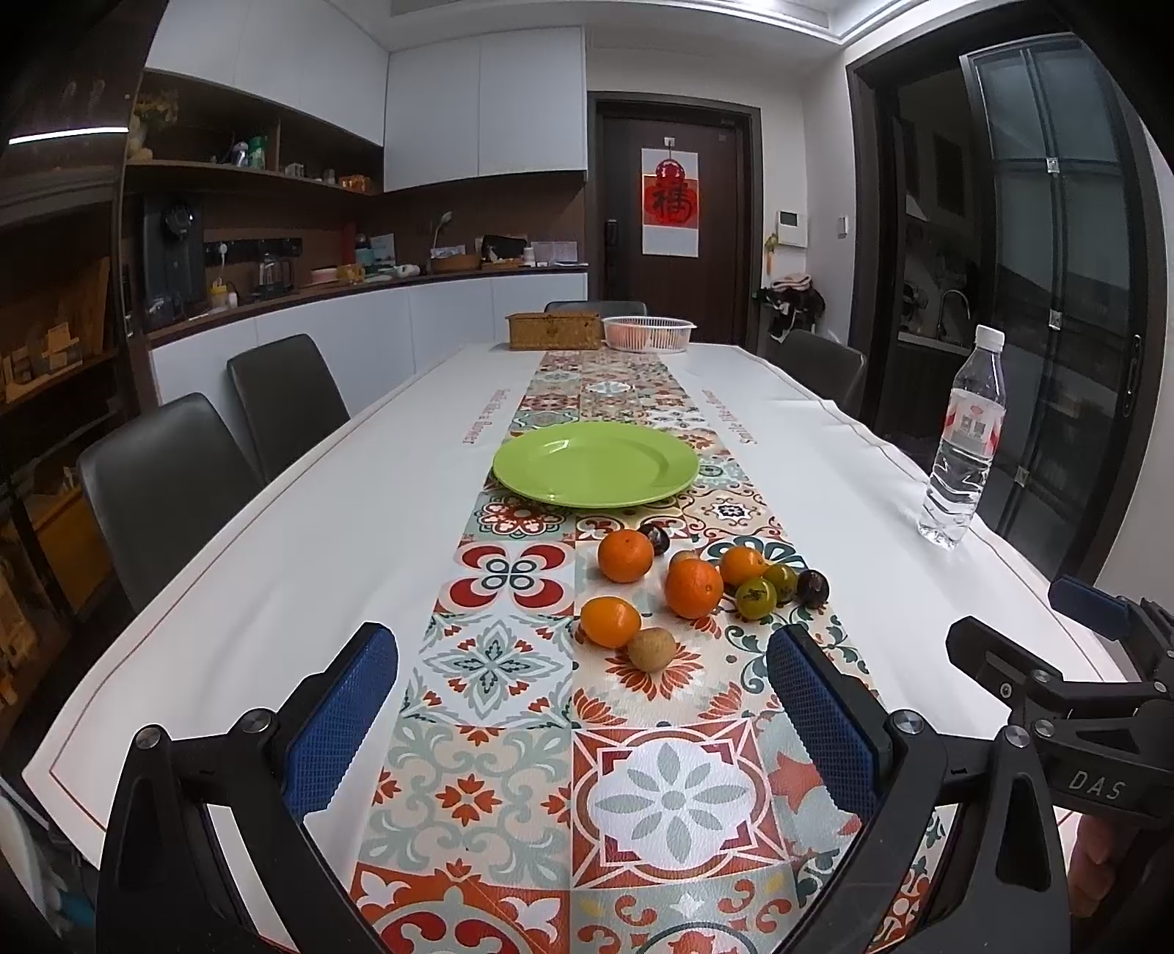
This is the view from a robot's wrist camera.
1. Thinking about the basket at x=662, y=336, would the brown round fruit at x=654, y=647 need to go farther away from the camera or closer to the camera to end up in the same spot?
Farther
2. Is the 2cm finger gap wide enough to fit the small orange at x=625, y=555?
No
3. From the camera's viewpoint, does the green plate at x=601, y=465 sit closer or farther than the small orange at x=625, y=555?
Farther
